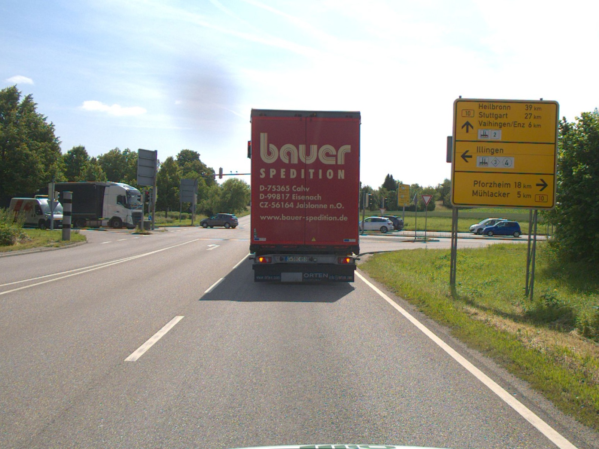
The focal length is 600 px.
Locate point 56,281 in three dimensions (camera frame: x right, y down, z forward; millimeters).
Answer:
(-5606, 1261, 14113)

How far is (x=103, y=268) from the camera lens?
17619 millimetres

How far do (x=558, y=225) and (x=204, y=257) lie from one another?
1252cm

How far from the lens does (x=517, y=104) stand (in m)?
14.5

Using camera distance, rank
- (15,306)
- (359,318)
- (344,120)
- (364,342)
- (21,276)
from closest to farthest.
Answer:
1. (364,342)
2. (359,318)
3. (15,306)
4. (344,120)
5. (21,276)

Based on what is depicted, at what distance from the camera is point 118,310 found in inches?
395

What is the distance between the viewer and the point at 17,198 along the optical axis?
49.9m

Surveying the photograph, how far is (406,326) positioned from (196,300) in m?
4.34

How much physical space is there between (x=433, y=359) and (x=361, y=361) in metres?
0.84

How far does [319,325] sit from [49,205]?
37308mm

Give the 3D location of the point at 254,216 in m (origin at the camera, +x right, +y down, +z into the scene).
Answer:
(-1.03, -0.18, 13.92)

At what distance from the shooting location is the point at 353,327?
8719mm

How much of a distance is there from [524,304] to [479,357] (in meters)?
7.32

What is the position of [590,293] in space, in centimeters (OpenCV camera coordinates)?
(673, 152, 1378)

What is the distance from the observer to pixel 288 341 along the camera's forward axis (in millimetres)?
7565

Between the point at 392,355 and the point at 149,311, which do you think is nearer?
the point at 392,355

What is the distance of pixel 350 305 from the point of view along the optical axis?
1088cm

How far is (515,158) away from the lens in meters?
14.6

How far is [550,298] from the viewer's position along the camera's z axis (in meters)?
12.4

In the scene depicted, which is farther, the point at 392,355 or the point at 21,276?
the point at 21,276

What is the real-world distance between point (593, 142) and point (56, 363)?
48.2ft

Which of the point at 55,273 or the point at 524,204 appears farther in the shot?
the point at 55,273

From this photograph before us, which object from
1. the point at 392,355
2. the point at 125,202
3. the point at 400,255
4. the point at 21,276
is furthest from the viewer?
the point at 125,202
